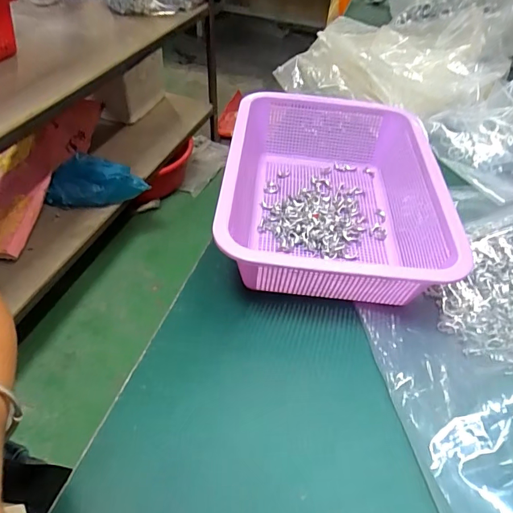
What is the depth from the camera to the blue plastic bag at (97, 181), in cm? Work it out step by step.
Opposite edges: (48, 187), (149, 187)
Actual size parallel to the image plane ~ 30.0 cm
Size in pixels = 149 - 48 = 101 px
Focal length ~ 420 px
Distance from the camera = focal length * actual size / size in pixels = 420 * 30.0 / 101 = 124.8 cm
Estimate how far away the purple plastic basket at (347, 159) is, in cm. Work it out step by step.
Opposite edges: (212, 228), (465, 230)
Actual size parallel to the image plane ~ 27.5 cm
Size in pixels = sqrt((465 - 212)**2 + (230 - 228)**2) = 253 px
Distance from the camera = focal length * actual size / size in pixels = 420 * 27.5 / 253 = 45.7 cm
